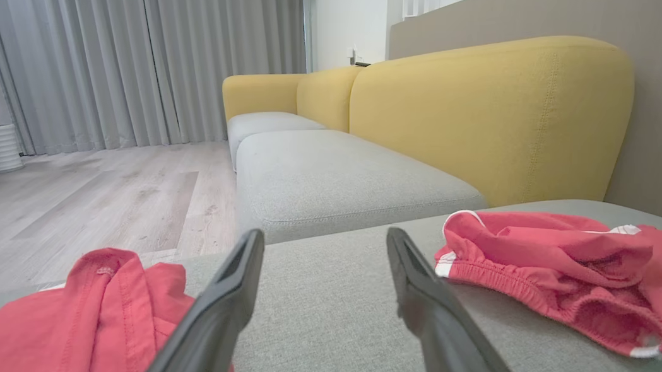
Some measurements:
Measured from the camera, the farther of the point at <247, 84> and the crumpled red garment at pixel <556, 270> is the point at <247, 84>.
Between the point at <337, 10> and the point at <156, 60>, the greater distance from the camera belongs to the point at <156, 60>.
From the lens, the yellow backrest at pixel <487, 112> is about 0.79 metres away.
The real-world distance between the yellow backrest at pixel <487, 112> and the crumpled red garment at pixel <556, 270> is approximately 0.63 metres.
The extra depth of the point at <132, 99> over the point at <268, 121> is 1.10 metres.
